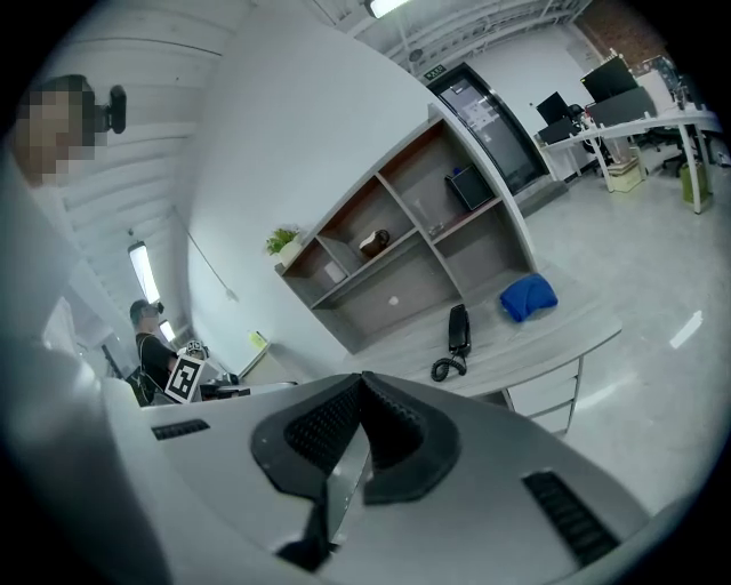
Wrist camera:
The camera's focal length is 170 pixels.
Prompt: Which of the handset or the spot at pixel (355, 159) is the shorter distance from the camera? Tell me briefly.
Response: The handset is in front.

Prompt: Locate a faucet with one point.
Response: No faucet in view, so I can't say.

